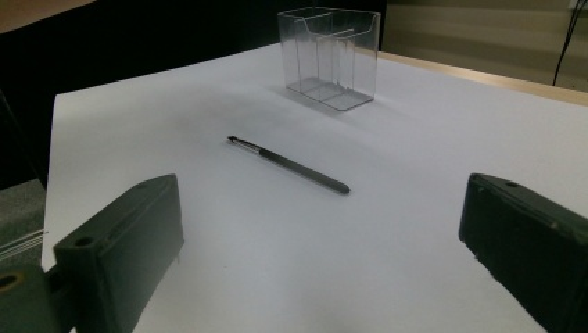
[request] Is the organizer at <330, 57> less than 0.1 m out from the lens? (Y/N)
[reply] N
[request] Is point <461, 206> nearer the camera than point <183, 122>, or is it the reverse?
[reply] Point <461, 206> is nearer the lens.
[request] How far do you reckon the organizer at <330, 57> is from point <461, 206>? Roughly is fine.
[reply] Just about 0.21 m.
[request] distance camera point <280, 144>
Roughly is fine.
[reply] Close to 0.31 m.
[request] Where along the depth axis is point <466, 154>, counting from the camera? Roughly is fine.
[reply] The camera is 0.27 m from point <466, 154>.
[request] From where this photo was taken, how far away is point <175, 210>? Roughly is fine.
[reply] About 0.08 m from the camera.
[request] distance from camera to point <519, 50>? Roughly is fine.
[reply] Its depth is about 1.17 m.
[request] Guess how far point <243, 282> is from the lens. Roughly is fine.
[reply] It's about 0.18 m away.
